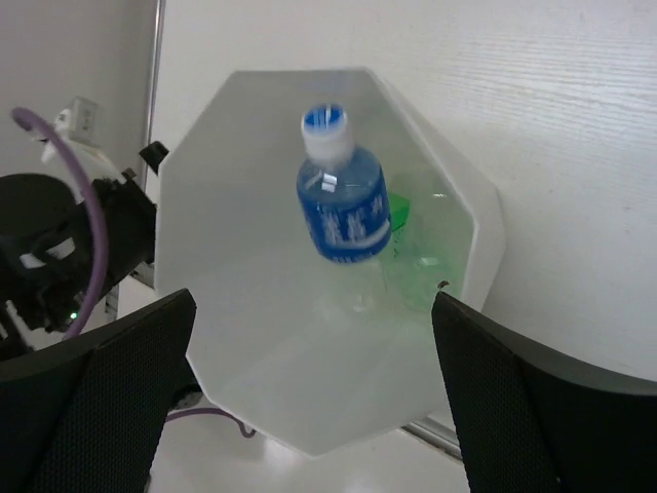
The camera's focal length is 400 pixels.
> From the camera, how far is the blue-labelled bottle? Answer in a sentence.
The camera sees the blue-labelled bottle at a depth of 26 cm.
